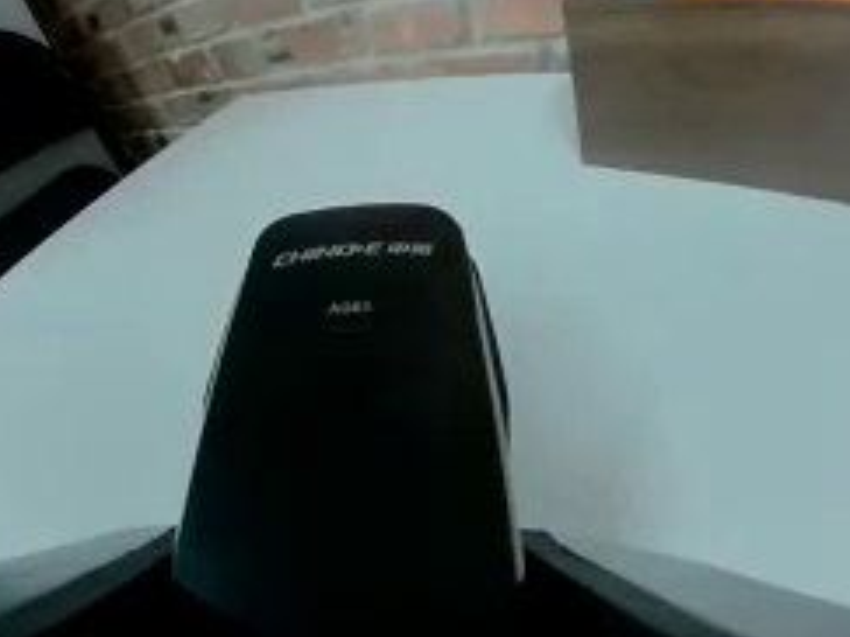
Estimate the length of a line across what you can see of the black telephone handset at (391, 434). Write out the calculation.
Actual span ≈ 6.0 cm
Endpoints: (198, 450), (505, 426)
Span in pixels = √((505 − 198)² + (450 − 426)²) = 308 px
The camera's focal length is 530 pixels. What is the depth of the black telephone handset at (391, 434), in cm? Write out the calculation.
Depth = focal length × actual span ÷ span in pixels = 530 × 6.0 ÷ 308 = 10.3 cm
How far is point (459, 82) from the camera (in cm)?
45.5
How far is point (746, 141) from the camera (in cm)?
22.0
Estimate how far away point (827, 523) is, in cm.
12.3
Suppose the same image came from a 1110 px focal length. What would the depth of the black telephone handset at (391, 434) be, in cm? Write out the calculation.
Depth = focal length × actual span ÷ span in pixels = 1110 × 6.0 ÷ 308 = 21.6 cm
